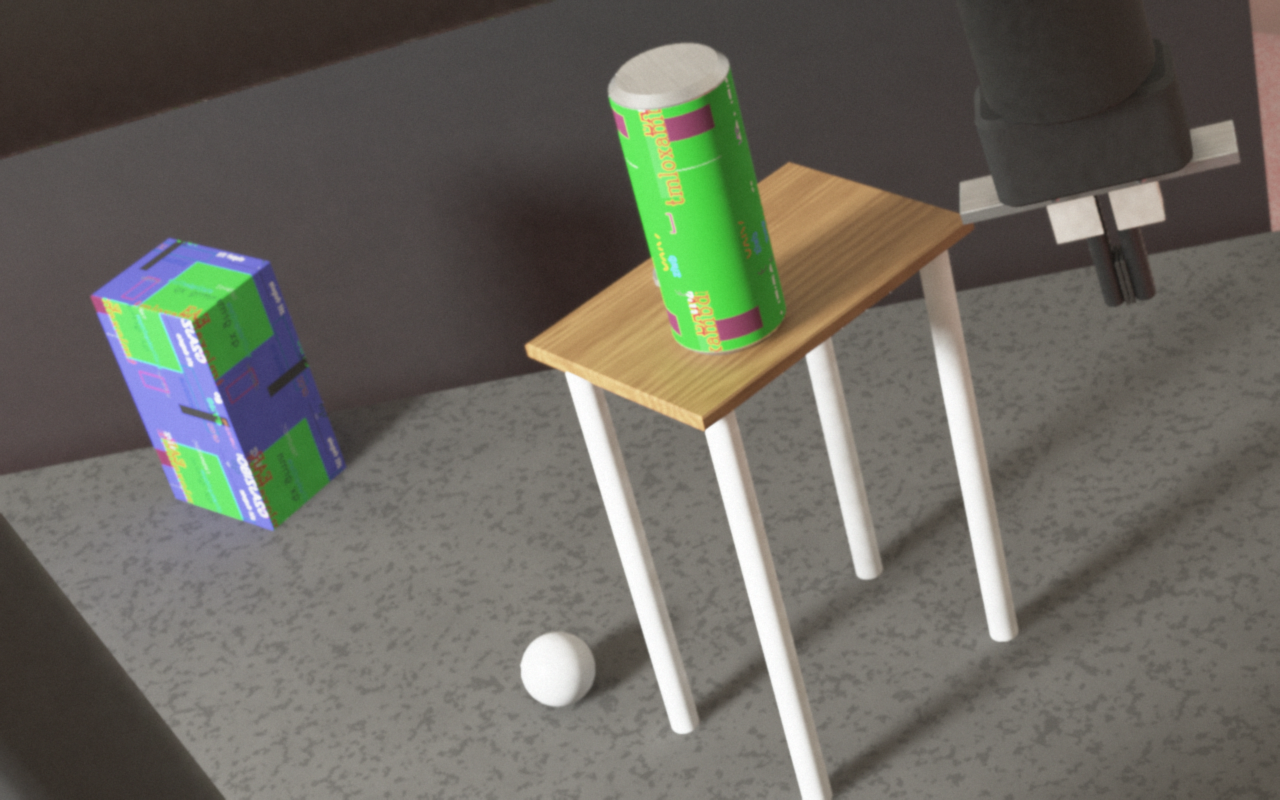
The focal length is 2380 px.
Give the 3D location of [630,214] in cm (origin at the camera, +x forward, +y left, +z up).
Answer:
(175.1, 0.7, 13.7)

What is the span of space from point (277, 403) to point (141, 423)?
0.420 m

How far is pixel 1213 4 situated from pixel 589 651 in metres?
0.698

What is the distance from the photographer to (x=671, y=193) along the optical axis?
1.021 metres

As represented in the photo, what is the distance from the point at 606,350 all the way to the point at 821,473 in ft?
1.122

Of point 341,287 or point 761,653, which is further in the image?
point 341,287

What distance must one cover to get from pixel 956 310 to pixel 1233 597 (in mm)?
235

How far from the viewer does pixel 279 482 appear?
4.882 ft

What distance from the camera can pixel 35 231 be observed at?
176.2 centimetres

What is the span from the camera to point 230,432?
145.3cm

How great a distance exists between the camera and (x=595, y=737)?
1.264m

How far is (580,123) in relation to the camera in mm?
1709

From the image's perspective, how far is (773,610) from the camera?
3.652 ft

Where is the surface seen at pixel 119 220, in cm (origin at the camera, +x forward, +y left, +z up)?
(175.7, 38.4, 13.3)

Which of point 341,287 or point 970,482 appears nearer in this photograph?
point 970,482

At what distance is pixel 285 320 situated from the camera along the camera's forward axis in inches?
57.68

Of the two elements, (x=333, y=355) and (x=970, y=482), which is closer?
(x=970, y=482)
